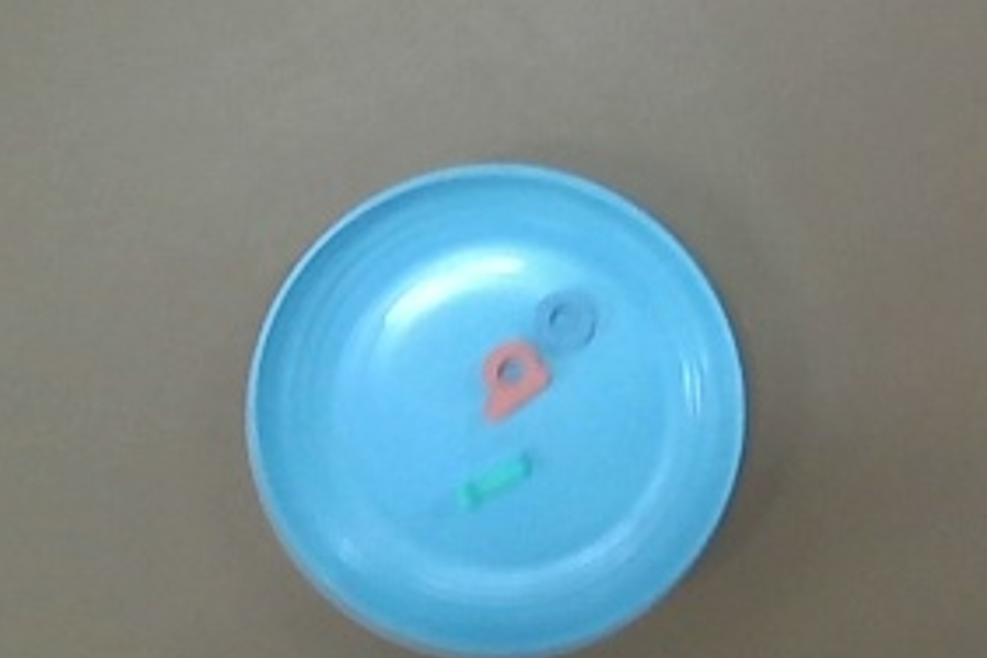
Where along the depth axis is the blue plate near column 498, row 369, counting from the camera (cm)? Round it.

The camera is 56 cm from the blue plate near column 498, row 369.

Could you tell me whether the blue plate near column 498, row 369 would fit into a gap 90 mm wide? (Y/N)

N.

